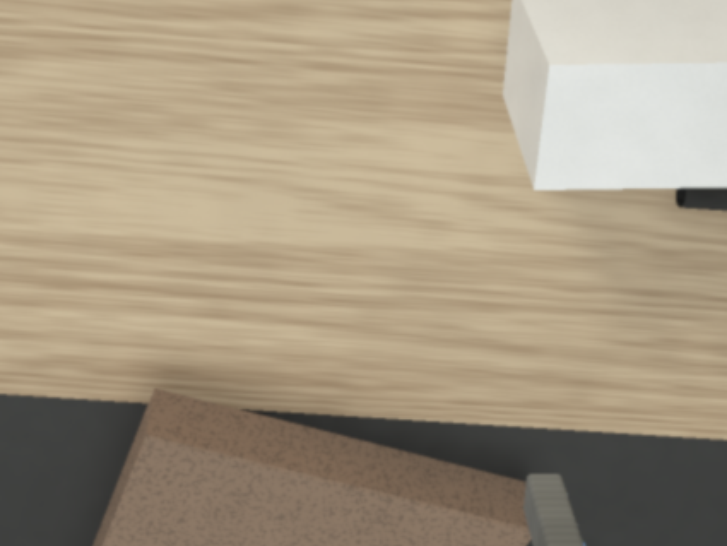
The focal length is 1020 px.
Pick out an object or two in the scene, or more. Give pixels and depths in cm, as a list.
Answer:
- box (283, 536): 32.7 cm
- block (686, 84): 20.8 cm

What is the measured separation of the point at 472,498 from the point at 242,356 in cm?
8.8

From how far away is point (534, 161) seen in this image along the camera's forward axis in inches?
8.71

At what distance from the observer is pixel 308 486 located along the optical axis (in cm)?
31.4

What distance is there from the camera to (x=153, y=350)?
1.000ft

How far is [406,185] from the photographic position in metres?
0.273

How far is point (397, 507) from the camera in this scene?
321 millimetres

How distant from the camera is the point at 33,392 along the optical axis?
314 mm

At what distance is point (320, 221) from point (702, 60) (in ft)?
0.367

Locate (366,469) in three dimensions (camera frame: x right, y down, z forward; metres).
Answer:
(0.001, 0.061, 0.322)

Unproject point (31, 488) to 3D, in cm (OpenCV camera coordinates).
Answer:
(-11.0, 7.1, 34.1)

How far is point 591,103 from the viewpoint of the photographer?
21.0 cm

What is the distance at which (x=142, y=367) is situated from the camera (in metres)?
0.309
